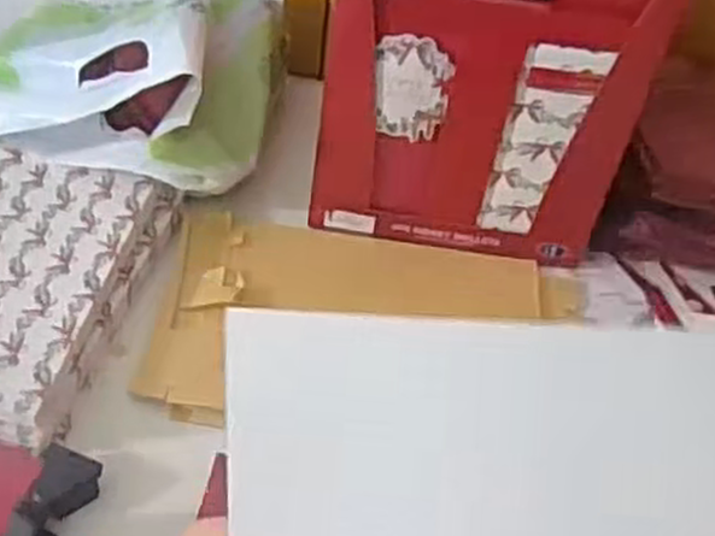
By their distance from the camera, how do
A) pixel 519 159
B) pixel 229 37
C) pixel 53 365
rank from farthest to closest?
pixel 229 37 → pixel 519 159 → pixel 53 365

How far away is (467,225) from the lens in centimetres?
70.3

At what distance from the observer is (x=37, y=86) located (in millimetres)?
680

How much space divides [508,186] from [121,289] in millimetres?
276

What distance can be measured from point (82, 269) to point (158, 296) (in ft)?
0.18

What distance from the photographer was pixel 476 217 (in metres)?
0.70

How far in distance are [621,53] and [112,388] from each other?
1.223ft

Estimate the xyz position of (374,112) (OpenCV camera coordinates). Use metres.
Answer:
(0.009, -0.102, 0.651)

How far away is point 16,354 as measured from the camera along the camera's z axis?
547mm

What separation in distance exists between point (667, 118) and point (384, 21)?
26.8 centimetres

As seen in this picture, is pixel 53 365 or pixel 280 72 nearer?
pixel 53 365

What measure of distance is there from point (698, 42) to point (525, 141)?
31.3 centimetres

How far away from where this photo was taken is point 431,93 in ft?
2.10

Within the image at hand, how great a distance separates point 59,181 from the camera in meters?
0.68

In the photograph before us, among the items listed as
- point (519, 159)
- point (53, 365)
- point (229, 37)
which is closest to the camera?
point (53, 365)

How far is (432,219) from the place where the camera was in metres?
0.70

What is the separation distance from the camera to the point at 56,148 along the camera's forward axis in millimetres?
699

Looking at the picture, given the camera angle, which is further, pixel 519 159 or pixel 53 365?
pixel 519 159

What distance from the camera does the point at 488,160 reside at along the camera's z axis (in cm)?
66.6

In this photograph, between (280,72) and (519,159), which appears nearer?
(519,159)

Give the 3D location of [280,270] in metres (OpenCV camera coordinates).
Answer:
(-0.056, 0.003, 0.663)

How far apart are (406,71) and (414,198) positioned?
0.317ft

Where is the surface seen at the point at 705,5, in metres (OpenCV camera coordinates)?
(0.290, -0.218, 0.875)
